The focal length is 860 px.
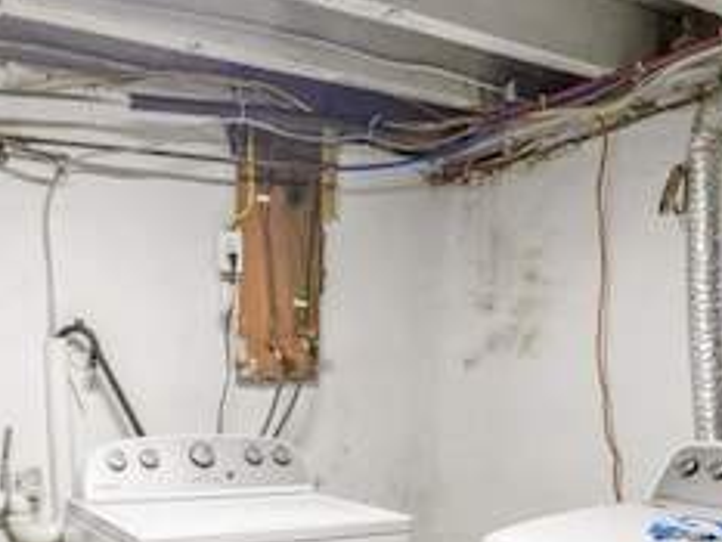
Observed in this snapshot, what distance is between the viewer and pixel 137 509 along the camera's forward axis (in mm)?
2106

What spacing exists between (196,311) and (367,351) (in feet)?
2.08

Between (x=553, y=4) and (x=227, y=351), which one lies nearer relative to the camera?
(x=553, y=4)

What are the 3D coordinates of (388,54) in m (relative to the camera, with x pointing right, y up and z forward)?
(0.08, 0.60, 2.58)

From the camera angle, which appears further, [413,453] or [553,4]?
[413,453]

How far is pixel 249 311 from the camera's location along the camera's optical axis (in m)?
2.77

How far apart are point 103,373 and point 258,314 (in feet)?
1.73

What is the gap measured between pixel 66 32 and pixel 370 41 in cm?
86

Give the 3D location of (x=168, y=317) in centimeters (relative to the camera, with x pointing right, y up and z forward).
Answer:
(-60, -16, 267)

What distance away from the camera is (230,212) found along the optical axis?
9.17 ft

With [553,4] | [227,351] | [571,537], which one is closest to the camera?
[571,537]

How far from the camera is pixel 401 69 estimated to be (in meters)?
2.58

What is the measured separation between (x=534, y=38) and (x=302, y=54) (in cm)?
62

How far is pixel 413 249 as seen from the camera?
10.3 ft

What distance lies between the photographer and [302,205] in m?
2.90

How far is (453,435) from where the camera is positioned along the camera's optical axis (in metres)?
3.05

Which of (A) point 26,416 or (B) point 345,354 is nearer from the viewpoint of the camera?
(A) point 26,416

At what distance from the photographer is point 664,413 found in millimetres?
2343

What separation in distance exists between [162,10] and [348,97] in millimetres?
846

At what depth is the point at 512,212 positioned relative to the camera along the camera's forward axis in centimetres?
295

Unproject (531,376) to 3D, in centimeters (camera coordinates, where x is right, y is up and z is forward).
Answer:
(56, -36, 278)

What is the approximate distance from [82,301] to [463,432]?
4.48 ft

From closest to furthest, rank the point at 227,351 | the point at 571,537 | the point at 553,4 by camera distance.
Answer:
the point at 571,537, the point at 553,4, the point at 227,351
